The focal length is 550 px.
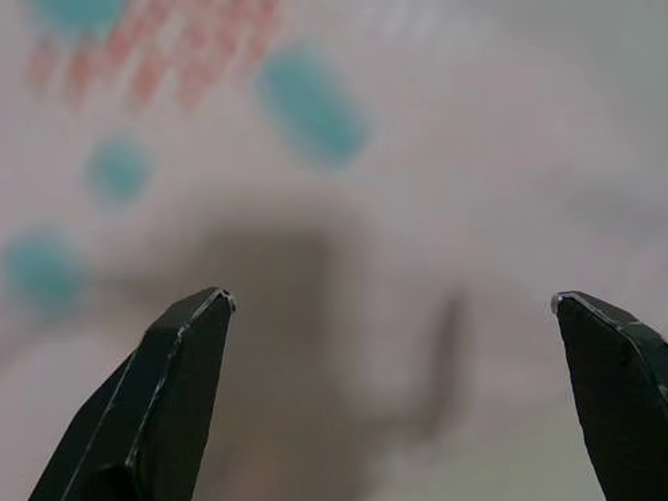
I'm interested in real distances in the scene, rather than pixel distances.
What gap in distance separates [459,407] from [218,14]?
0.138m

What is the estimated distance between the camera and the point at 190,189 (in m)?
0.157

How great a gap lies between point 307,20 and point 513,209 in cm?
8.4

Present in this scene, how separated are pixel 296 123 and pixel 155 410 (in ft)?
0.338

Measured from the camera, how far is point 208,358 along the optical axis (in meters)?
0.098

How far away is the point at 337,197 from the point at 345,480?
0.082 metres

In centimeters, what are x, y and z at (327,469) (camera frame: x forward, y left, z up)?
(16.1, 0.2, -6.3)

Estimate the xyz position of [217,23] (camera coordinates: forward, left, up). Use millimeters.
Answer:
(164, 35, 68)

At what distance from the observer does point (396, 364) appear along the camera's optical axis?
0.157 m

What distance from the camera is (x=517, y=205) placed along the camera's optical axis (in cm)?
15.8

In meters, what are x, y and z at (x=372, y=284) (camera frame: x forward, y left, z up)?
(0.156, -0.011, -0.010)

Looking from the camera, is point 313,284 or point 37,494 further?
point 313,284

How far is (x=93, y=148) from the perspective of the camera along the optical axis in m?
0.160

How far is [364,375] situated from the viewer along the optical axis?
0.158 metres

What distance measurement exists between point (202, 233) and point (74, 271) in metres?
0.037

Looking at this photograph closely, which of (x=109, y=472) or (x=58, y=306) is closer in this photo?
(x=109, y=472)

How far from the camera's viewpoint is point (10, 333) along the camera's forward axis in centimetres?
15.6

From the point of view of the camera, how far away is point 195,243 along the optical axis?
15.6 cm

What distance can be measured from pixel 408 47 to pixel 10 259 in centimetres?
13.1

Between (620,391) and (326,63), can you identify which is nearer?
(620,391)

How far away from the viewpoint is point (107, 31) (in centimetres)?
16.6
